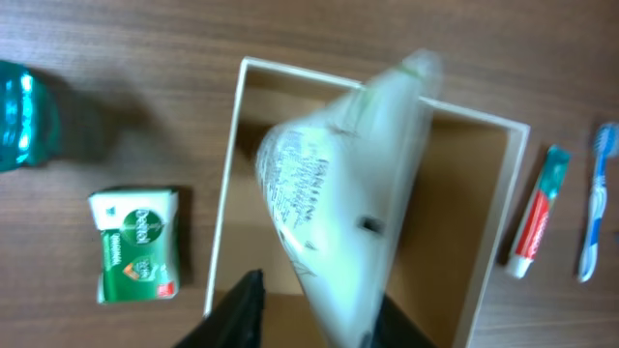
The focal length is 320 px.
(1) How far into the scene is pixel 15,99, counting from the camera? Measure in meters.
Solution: 0.202 m.
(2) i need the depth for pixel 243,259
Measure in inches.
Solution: 11.1 in.
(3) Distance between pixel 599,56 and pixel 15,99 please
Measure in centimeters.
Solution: 51.8 cm.
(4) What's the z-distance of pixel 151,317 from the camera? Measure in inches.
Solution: 10.7 in.
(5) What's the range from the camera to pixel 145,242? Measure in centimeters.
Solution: 23.2 cm.
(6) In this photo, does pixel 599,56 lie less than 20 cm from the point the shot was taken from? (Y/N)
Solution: N.
